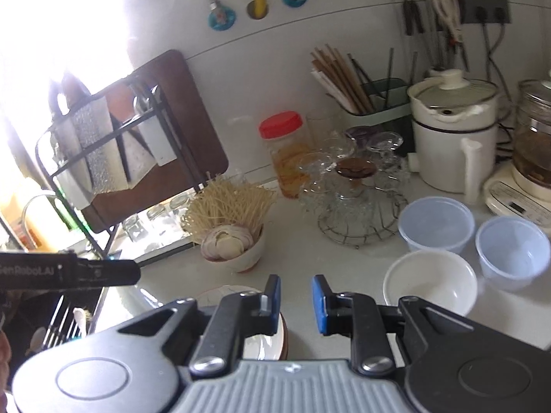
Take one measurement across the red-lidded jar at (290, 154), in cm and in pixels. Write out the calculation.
Actual size ~ 8.7 cm
Opposite edges: (272, 161), (311, 147)
Size in pixels = sqrt((311 - 272)**2 + (161 - 147)**2) = 41 px
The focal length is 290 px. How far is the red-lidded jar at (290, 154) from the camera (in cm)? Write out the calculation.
Distance from the camera = focal length * actual size / size in pixels = 290 * 8.7 / 41 = 61.5 cm
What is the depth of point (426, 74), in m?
0.533
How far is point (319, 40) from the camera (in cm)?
54.3
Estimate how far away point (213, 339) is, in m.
0.066
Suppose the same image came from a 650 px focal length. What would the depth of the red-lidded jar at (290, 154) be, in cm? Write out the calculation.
Distance from the camera = focal length * actual size / size in pixels = 650 * 8.7 / 41 = 137.9 cm
